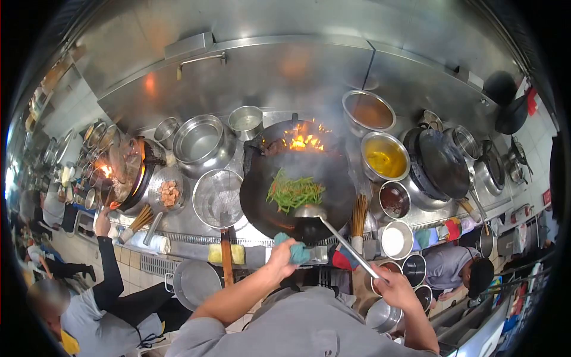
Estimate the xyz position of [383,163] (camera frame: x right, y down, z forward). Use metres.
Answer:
(0.487, -0.072, 0.818)

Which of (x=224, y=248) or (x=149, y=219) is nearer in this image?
(x=224, y=248)

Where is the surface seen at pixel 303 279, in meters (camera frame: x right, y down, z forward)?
(0.140, 0.780, 1.256)

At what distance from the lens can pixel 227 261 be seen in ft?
2.110

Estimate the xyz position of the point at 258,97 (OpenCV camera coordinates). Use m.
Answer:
(-0.178, -0.526, 1.107)

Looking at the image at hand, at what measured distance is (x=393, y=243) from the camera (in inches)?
25.73

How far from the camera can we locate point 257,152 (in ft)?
2.809

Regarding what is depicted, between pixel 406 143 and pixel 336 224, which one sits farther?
pixel 406 143

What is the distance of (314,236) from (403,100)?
1.152m

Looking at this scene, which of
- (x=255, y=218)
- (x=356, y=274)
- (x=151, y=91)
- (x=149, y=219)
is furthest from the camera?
(x=151, y=91)

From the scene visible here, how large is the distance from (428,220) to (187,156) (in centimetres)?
145.6

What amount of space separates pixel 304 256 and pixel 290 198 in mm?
331

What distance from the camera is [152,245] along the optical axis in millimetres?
659

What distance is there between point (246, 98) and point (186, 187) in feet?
2.236

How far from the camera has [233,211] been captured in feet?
2.725

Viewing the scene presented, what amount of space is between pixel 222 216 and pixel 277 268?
18.99 inches

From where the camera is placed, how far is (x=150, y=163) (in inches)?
33.83

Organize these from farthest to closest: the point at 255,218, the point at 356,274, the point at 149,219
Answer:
the point at 149,219 → the point at 356,274 → the point at 255,218

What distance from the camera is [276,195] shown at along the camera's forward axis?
761mm

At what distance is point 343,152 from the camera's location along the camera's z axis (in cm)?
82.7

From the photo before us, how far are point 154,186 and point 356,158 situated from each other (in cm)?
116.0

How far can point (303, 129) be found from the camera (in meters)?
0.814

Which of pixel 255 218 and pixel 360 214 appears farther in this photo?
pixel 360 214
